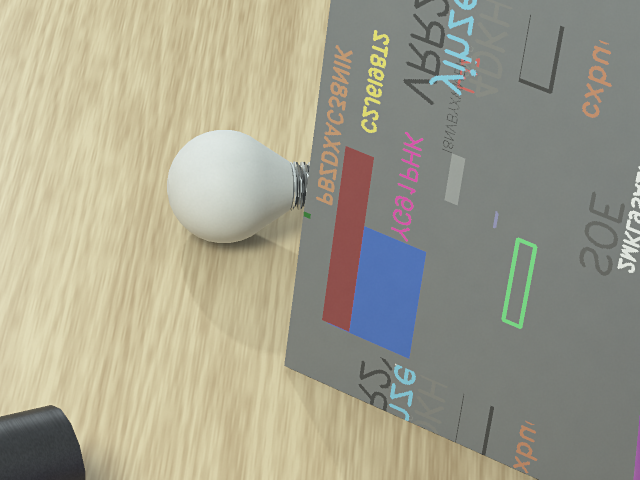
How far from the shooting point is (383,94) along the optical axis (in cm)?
63.5

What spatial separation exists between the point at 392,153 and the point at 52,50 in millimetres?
204

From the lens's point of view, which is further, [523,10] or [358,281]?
[358,281]

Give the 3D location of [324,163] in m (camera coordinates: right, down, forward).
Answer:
(0.001, -0.019, 0.654)

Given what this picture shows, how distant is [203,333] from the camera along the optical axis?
701 millimetres

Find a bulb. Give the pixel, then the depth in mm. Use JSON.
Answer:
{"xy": [232, 186], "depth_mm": 717}

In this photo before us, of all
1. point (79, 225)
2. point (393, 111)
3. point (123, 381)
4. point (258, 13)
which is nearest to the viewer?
point (393, 111)

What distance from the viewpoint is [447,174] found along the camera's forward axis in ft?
2.087

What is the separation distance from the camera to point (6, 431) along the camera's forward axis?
61.6 cm

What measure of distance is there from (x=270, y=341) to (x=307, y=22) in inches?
6.90

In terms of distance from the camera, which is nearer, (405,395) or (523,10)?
(523,10)

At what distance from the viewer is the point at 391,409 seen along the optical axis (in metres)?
0.679

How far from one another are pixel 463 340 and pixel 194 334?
0.082 m

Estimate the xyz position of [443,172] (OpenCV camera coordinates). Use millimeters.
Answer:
(30, -16, 636)

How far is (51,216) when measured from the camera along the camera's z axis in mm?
739

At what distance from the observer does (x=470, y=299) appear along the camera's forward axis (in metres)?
0.650

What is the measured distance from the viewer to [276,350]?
2.292ft

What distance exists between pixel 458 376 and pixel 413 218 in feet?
0.144
